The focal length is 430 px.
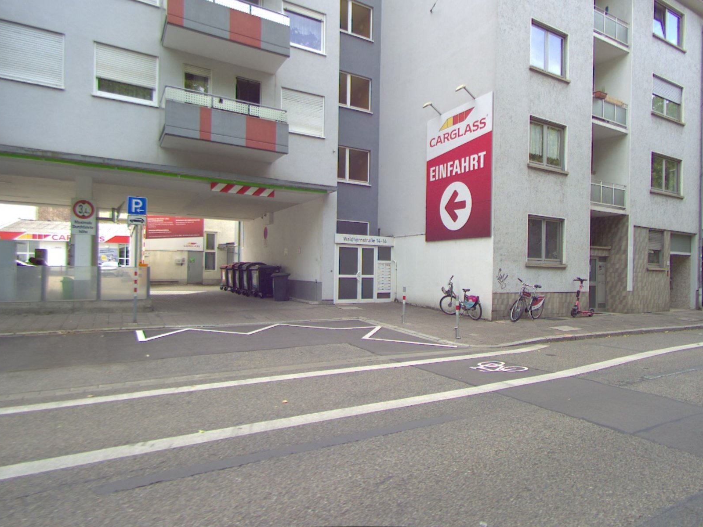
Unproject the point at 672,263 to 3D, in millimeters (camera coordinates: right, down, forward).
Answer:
(13898, 6, 18383)

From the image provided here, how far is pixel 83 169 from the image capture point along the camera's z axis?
1232 centimetres

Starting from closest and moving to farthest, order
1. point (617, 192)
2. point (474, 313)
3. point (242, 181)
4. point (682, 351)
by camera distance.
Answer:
point (682, 351) → point (474, 313) → point (242, 181) → point (617, 192)

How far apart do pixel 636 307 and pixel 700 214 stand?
20.7ft

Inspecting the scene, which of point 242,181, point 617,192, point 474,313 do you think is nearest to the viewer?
point 474,313

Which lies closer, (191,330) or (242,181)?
(191,330)

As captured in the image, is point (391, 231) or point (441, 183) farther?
point (391, 231)

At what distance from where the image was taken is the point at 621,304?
51.0 feet

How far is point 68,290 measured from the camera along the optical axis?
11891 mm

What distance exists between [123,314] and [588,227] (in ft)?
53.3

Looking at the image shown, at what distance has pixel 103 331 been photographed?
29.8ft

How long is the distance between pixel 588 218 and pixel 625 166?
2.18 m

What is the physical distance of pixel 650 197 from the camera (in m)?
16.4

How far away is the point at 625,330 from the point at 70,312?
1423 centimetres

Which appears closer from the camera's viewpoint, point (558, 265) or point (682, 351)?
point (682, 351)

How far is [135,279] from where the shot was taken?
12556mm

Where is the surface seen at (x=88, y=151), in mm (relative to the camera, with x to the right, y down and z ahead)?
(-7056, -2887, 11808)

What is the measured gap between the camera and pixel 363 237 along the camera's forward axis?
16.0 m

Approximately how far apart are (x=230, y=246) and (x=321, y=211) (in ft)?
46.0

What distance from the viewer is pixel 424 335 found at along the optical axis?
9.72 m

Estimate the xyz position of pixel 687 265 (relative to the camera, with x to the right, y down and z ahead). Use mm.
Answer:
(14398, 88, 18147)

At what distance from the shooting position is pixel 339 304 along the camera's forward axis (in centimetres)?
1455

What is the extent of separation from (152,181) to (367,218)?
790 cm
